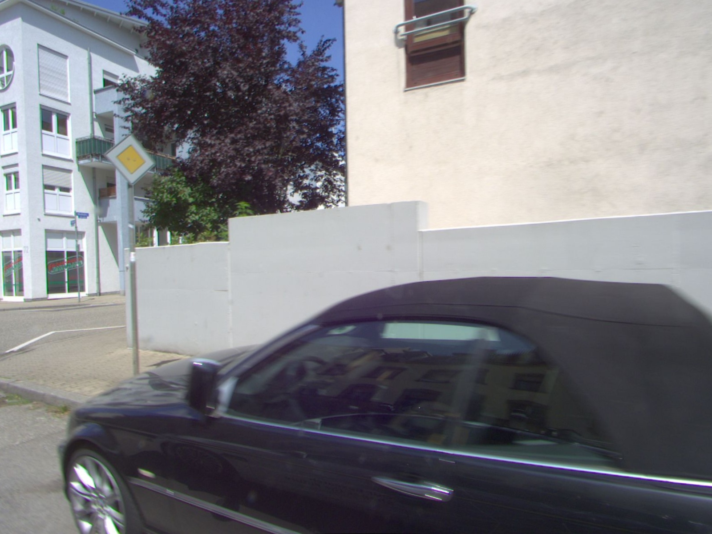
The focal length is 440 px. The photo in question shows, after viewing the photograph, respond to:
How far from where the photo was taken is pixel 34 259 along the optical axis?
21058 mm

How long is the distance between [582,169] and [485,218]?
1.40 meters

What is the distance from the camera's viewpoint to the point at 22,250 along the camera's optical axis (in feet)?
80.2

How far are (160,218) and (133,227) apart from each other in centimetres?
1654

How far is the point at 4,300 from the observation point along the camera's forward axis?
2106cm

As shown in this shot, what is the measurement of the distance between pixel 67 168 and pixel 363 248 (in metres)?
23.1

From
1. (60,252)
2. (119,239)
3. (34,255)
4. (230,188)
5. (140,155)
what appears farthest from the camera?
(60,252)

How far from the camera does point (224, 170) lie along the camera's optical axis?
8207 mm

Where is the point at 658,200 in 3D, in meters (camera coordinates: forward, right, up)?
(5.52, 3.88, 0.82)

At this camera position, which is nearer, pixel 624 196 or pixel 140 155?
pixel 140 155

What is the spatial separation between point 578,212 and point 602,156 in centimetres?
76

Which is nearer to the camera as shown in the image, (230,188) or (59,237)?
(230,188)

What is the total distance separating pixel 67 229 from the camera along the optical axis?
22.5 metres

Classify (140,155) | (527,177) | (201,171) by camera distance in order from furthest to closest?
1. (201,171)
2. (527,177)
3. (140,155)

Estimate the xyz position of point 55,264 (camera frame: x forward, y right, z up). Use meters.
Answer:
(21.95, -14.83, 0.10)

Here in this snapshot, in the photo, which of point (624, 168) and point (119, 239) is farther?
point (119, 239)

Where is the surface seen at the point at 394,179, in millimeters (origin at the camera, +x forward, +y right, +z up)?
(7083, 629, 1363)

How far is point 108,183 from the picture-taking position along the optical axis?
24436 millimetres

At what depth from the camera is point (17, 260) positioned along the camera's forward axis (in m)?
21.8

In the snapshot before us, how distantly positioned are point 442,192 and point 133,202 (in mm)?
21702

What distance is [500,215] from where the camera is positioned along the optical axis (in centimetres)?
639

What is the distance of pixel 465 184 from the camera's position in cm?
658

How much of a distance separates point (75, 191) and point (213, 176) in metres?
18.2
